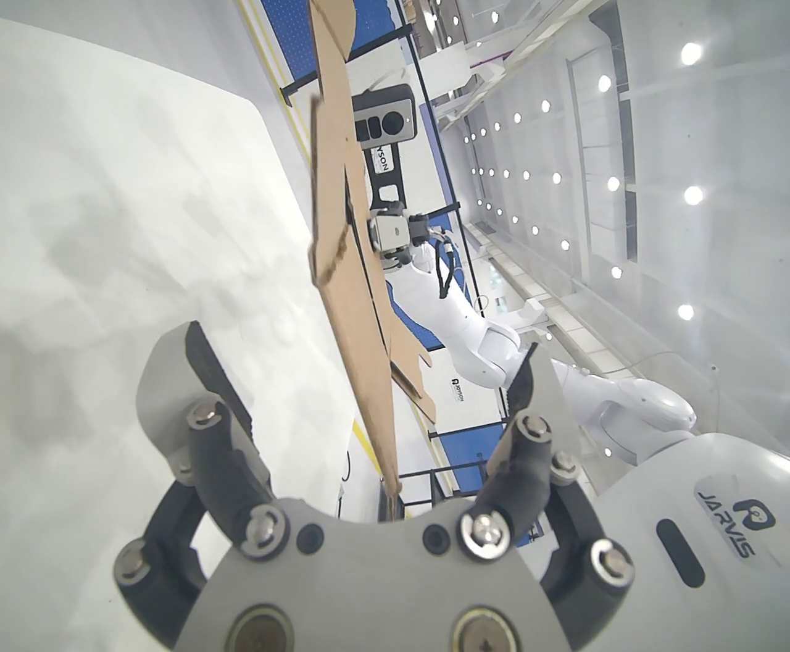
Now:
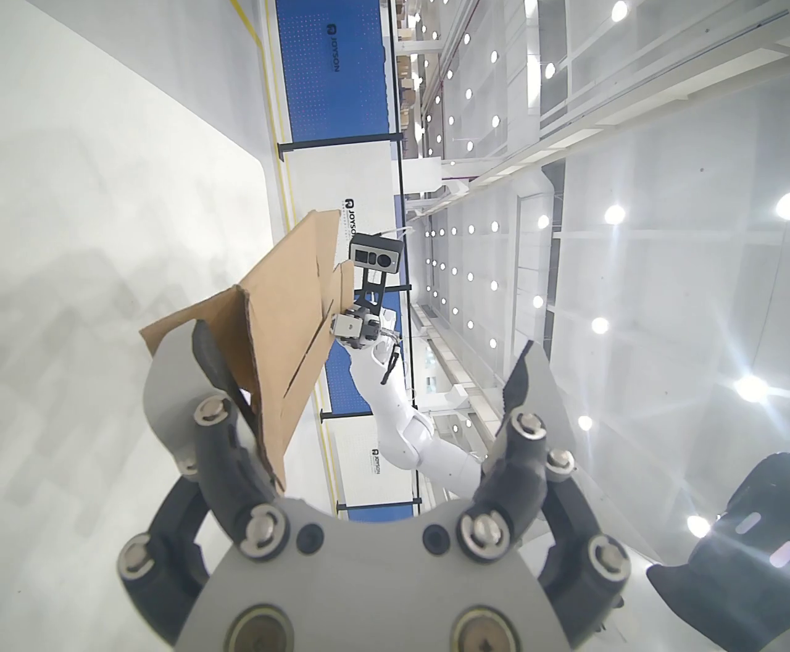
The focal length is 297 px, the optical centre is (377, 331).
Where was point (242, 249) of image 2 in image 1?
[263, 206]
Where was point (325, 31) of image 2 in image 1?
out of view
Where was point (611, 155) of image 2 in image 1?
out of view
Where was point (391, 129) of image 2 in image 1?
[396, 25]
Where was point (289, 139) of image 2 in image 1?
[290, 79]
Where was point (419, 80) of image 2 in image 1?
out of view
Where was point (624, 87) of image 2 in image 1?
out of view
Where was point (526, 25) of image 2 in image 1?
out of view
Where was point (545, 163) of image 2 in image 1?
[592, 11]
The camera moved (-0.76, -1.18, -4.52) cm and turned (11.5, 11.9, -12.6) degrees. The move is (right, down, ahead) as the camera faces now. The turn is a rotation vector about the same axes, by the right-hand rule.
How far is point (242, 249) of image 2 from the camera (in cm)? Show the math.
Match in image 1: (263, 206)
Lens distortion: small
Without the rotation = (263, 206) rotated by (-11.5, -11.9, 12.6) degrees = (223, 234)
Parallax in x = 223 − 242 = -19 px
Pixels from centre = 223 − 377 = -154 px
Depth = (focal length × move right − pixels from centre × move ahead) ÷ parallax = (297 × (-0.76) − (-154) × (-4.52)) ÷ (-19) = (-225.72 − 696.08) ÷ (-19) = -921.8 ÷ (-19) = 48.5 cm
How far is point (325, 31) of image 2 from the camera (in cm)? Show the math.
Match in image 1: out of view, so can't triangulate
Estimated depth ≈ 245.7 cm
